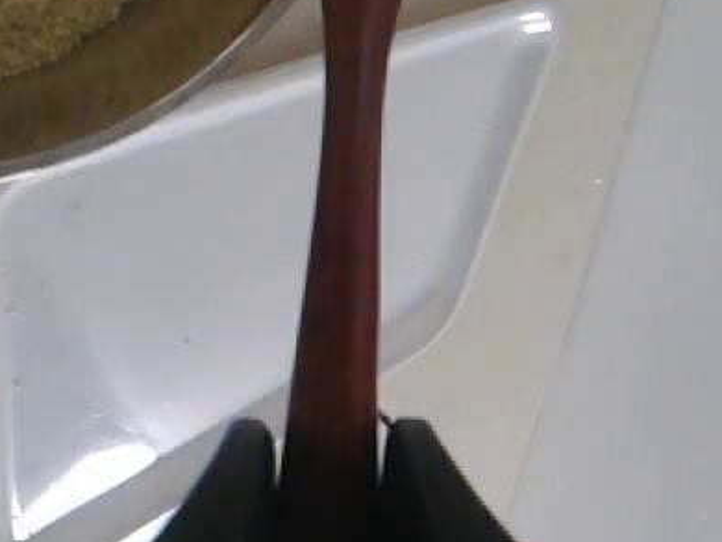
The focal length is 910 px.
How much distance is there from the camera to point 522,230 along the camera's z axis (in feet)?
1.679

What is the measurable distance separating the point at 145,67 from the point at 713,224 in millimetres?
438

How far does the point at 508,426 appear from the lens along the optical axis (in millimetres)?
727

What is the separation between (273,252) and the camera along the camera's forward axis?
331 mm

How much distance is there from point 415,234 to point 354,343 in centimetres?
30.7

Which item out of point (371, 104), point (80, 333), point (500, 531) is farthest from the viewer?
point (80, 333)

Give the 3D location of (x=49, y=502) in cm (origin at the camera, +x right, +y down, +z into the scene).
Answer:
(-10.8, 8.0, 31.7)

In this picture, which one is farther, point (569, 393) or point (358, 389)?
point (569, 393)

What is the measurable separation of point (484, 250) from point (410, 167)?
12.7 cm

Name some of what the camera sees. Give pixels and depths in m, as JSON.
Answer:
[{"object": "metal bowl", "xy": [115, 82], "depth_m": 0.157}, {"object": "wooden spoon", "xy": [341, 209], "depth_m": 0.109}]

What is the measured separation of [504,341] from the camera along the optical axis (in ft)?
1.965

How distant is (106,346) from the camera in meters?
0.290

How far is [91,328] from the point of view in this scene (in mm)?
279

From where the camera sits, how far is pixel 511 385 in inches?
26.43

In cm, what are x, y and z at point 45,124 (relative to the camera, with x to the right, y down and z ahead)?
(-5.2, -2.4, 14.8)

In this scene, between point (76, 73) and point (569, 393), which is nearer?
point (76, 73)

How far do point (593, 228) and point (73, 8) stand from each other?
49.0 cm

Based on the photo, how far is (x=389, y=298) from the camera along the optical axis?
0.431m
